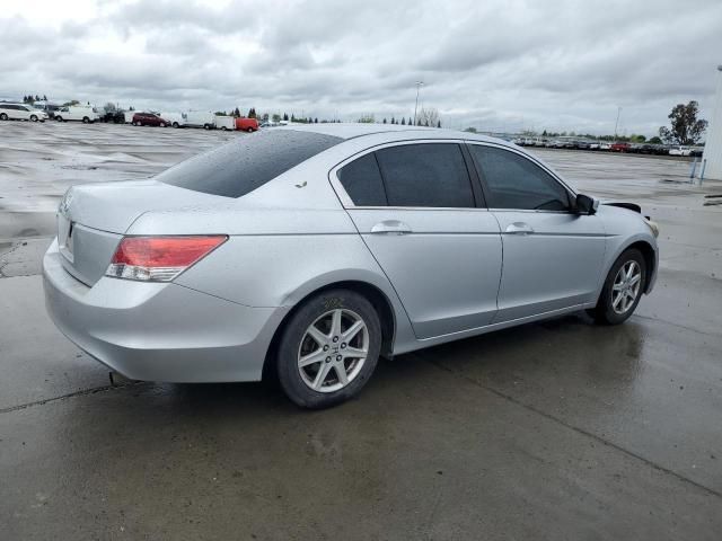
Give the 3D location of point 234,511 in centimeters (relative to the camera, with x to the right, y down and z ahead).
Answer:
(-54, 102, 260)

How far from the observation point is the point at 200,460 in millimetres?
2967

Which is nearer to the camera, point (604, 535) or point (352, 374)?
point (604, 535)

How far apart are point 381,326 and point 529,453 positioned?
3.65ft

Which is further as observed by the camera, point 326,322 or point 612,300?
point 612,300

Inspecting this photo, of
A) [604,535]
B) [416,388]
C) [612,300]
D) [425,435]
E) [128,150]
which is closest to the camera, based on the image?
[604,535]

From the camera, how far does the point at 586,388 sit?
404 cm

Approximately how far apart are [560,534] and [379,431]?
1085 mm

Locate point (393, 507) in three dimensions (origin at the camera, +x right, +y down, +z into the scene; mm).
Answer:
(141, 1040, 2682)

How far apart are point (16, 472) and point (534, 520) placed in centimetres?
232

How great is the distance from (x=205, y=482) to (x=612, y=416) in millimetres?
2368

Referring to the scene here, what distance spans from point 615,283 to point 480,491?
10.0 feet

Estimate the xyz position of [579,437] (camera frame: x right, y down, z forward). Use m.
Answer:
(1.20, 0.92, 3.37)

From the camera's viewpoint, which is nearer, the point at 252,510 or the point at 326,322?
the point at 252,510

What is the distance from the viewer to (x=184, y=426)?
327cm

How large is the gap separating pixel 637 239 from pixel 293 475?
3770mm

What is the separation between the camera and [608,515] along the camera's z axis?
2707 mm

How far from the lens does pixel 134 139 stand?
37406mm

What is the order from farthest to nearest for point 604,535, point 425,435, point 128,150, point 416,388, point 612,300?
point 128,150
point 612,300
point 416,388
point 425,435
point 604,535

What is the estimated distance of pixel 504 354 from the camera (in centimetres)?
458

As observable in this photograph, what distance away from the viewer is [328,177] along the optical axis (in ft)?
11.4

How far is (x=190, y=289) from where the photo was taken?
9.52 feet

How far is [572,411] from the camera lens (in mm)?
3682
